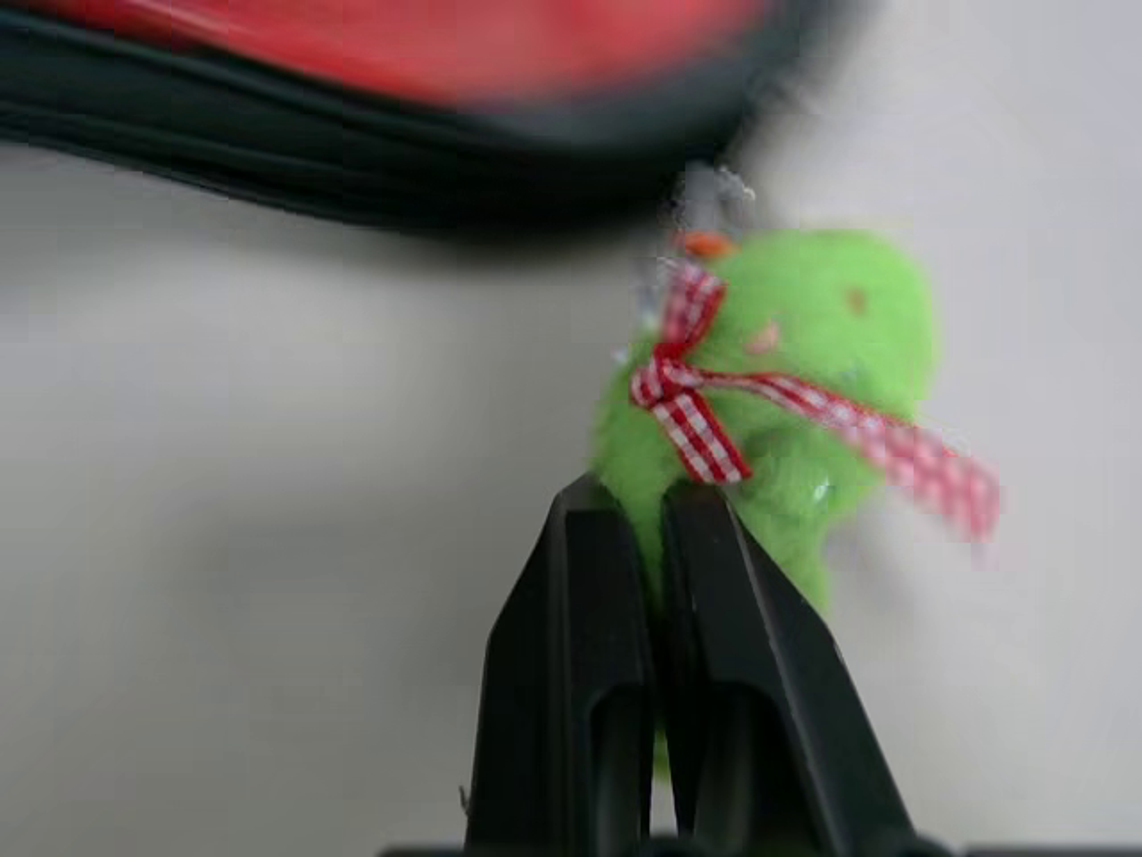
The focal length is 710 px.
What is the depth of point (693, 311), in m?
0.095
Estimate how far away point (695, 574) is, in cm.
6.8
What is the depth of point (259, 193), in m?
0.119
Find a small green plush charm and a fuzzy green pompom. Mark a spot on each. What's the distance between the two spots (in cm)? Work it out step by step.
Small green plush charm: pixel (775, 388), depth ≈ 9.3 cm
Fuzzy green pompom: pixel (839, 304), depth ≈ 10.2 cm
Difference across the image ≈ 1.8 cm
Depth difference = 10.2 - 9.3 = 0.9 cm
Distance = √(difference across the image² + depth difference²) = √(1.8² + 0.9²) = 2.0 cm
